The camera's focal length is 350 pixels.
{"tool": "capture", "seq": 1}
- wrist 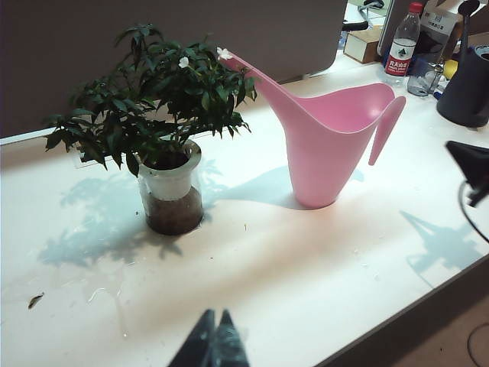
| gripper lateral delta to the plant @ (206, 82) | left: 1.8 inches |
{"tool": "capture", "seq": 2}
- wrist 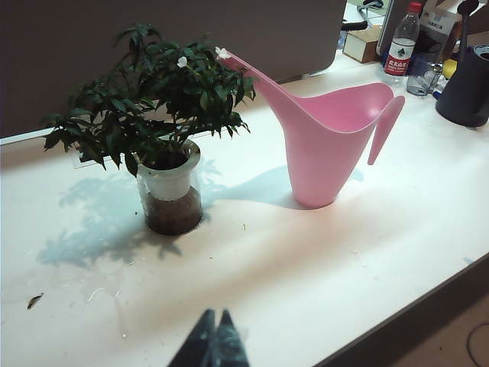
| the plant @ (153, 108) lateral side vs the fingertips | left |
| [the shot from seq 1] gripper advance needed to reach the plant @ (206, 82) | 13.4 inches |
